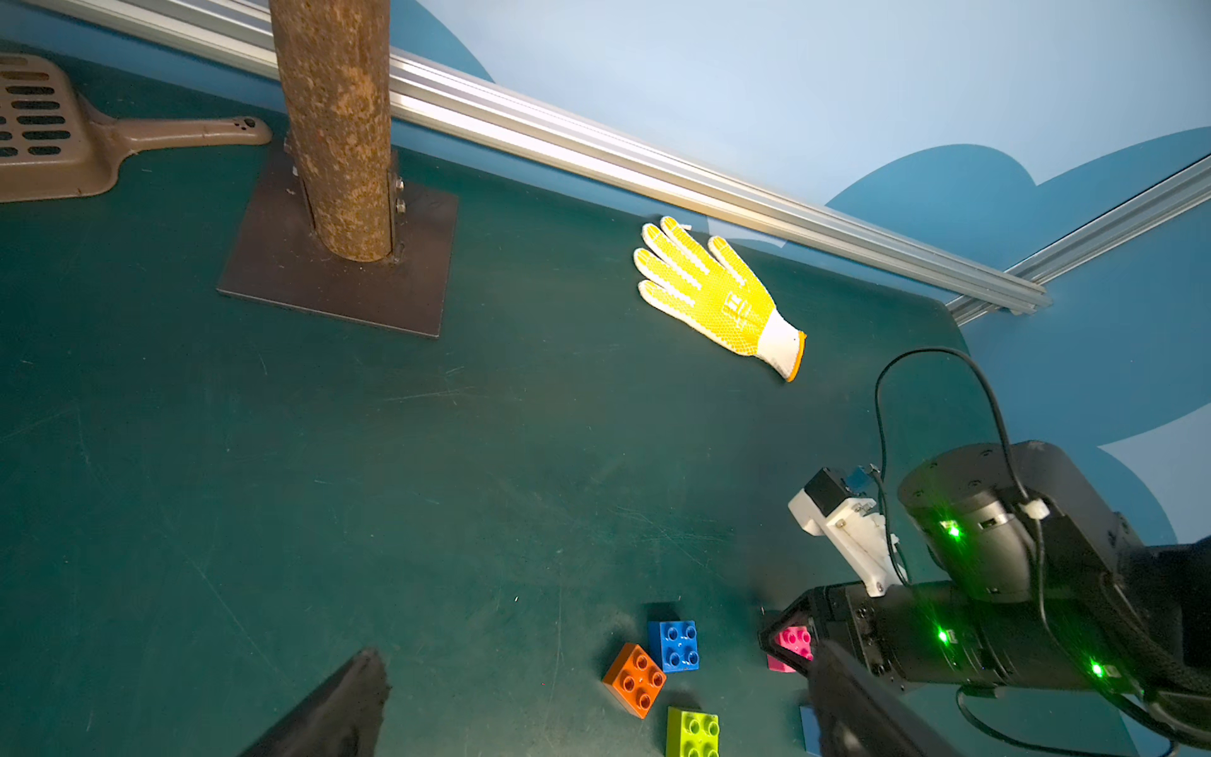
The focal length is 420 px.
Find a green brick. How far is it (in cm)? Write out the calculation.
Pixel: (691, 727)
Edge pixels: (667, 732), (718, 732)
Apparent size = 718 - 667 = 51 px
Physical size ≈ 3.6 cm
Distance from the camera = focal length × physical size / apparent size = 420 × 3.6 / 51 = 29.6 cm
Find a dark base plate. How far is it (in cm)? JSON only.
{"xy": [284, 269], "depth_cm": 31.0}
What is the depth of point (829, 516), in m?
0.309
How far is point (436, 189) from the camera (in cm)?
38.2
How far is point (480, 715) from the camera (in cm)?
26.5
